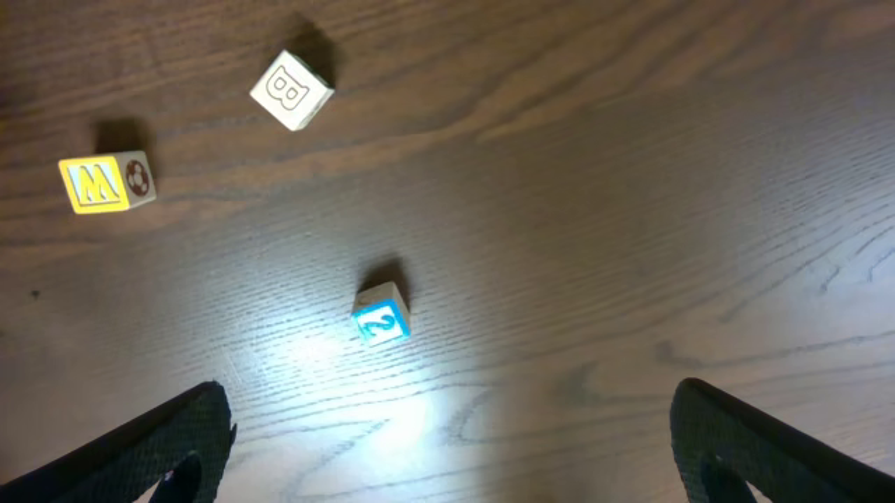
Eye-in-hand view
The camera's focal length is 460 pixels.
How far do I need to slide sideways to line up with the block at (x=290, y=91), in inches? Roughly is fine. 3 inches to the left.
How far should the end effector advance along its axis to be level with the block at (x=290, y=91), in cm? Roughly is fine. 18 centimetres.
